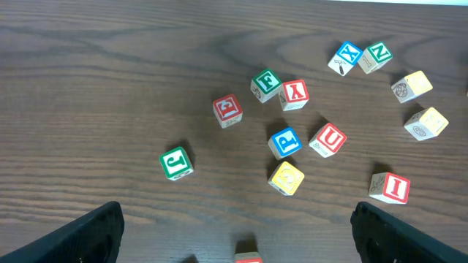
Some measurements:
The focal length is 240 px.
If the block at (389, 189) and the green-edged cube at (174, 160) traded places, would the block at (389, 189) then be on the left or right of the green-edged cube at (174, 160) in the photo? Answer: left
If I put my fingers on the right side of the block at (389, 189), from the camera's view, are they between the block at (389, 189) and the green-edged cube at (174, 160)? Answer: no
